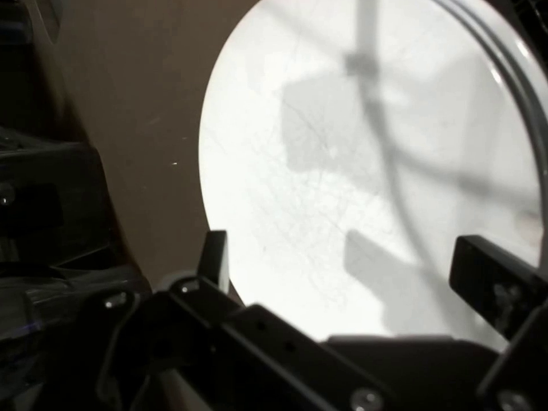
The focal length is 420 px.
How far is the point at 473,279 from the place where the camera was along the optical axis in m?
0.150

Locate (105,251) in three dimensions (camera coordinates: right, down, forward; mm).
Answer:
(-232, 63, 573)

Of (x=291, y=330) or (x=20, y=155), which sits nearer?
(x=291, y=330)

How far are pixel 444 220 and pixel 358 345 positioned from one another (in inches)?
3.36

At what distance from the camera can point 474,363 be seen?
8.9 cm

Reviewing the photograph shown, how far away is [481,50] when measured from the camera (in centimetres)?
14.1

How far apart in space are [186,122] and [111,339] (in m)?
0.280

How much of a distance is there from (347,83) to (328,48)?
0.71 inches

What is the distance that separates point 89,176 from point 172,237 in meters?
0.194

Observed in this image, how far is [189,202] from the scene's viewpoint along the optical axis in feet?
1.245

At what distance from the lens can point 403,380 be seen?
8.4 centimetres

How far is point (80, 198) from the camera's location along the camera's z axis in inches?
21.34

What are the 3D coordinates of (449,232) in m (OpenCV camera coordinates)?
(0.067, 0.010, 0.161)

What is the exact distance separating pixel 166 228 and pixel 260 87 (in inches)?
9.81

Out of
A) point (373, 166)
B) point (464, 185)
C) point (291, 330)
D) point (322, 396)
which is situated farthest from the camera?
point (373, 166)

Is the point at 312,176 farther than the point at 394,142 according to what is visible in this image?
Yes

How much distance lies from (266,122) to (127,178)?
30.9 cm

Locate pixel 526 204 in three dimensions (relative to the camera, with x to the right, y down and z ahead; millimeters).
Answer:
(84, 0, 142)

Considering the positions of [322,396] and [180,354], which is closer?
[322,396]

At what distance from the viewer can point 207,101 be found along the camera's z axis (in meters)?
0.266

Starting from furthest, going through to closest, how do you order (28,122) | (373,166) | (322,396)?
1. (28,122)
2. (373,166)
3. (322,396)

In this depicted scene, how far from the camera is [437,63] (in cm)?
15.1

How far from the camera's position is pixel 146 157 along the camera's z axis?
0.432 m
